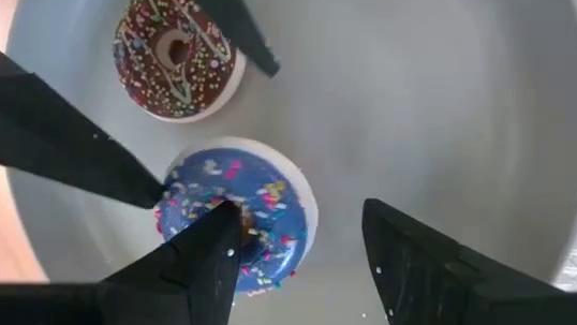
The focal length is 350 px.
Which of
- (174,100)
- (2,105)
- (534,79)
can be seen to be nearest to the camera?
(2,105)

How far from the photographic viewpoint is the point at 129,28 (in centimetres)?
11.7

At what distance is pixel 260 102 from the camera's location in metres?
0.12

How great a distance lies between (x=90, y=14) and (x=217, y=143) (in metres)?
0.09

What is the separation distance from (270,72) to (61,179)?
0.06 metres

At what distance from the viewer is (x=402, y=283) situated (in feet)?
0.27

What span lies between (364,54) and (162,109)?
0.229 ft

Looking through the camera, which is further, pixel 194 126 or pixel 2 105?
pixel 194 126

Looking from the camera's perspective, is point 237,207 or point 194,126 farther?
point 194,126

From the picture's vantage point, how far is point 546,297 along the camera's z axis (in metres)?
0.05

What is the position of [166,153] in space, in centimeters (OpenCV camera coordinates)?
(-4.8, -0.3, 13.6)

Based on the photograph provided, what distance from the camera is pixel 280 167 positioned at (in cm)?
9.3

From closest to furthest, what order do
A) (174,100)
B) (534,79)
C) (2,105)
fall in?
(2,105) → (534,79) → (174,100)

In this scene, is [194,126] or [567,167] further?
[194,126]

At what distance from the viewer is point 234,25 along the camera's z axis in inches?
3.21

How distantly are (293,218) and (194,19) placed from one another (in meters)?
0.07

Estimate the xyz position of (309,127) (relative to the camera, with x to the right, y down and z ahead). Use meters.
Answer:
(0.007, -0.012, 0.122)

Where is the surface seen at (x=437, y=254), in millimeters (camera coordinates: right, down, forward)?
(30, 19, 71)

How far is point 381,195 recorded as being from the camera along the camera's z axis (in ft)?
0.38

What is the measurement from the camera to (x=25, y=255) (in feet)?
0.57

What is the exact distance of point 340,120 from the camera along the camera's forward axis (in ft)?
0.39

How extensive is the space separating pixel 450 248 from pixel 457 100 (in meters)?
0.05

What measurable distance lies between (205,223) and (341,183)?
0.176 feet
